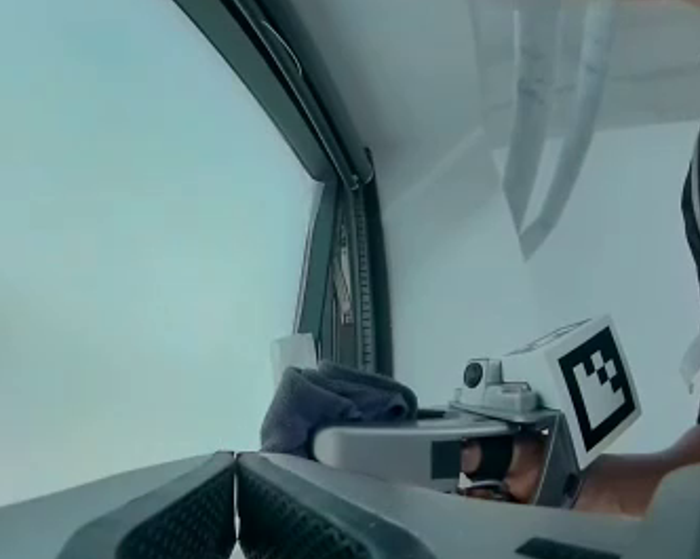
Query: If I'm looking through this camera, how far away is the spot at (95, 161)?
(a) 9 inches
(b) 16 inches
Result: a
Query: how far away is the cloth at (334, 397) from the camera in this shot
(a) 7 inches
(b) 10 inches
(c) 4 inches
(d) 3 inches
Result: a
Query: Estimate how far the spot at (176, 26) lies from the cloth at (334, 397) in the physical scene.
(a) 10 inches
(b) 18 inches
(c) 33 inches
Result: b
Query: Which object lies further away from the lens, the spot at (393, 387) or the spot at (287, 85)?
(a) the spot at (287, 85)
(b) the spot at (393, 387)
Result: a
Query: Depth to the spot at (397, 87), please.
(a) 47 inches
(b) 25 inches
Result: b
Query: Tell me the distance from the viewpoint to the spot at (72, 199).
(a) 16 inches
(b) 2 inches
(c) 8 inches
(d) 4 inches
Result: c
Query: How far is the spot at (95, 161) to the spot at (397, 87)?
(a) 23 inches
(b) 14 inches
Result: a
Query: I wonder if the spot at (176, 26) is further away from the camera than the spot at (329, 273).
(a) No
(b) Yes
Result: a
